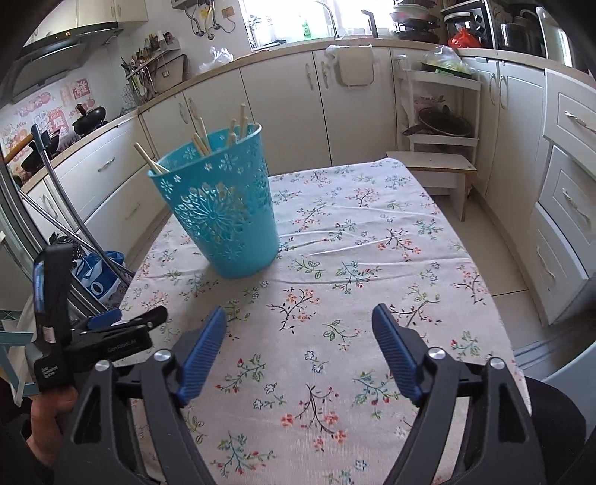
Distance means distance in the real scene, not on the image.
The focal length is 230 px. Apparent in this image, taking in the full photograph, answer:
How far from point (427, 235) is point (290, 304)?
19.4 cm

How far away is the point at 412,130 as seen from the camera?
0.765m

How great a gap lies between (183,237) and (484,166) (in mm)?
1179

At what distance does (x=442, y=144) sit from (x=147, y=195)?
168.7 cm

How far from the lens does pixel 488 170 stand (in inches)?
28.32

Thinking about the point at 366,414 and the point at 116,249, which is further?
the point at 116,249

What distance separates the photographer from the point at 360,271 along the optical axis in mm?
254

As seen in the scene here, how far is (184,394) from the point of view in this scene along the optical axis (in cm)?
6.0

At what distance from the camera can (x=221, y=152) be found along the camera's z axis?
0.571 ft

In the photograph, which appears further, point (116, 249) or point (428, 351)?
point (116, 249)

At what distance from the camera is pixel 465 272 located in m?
0.211

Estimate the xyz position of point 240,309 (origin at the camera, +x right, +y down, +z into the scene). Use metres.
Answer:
(-0.067, 0.067, 0.248)

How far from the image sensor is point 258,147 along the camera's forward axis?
0.208 metres

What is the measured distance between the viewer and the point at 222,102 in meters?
1.004

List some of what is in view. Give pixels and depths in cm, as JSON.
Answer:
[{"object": "worktop", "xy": [373, 261], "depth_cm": 25.9}]

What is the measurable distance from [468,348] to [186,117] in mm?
1506

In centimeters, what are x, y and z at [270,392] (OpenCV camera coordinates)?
(-2.6, 12.5, 17.2)

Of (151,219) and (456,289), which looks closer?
(456,289)
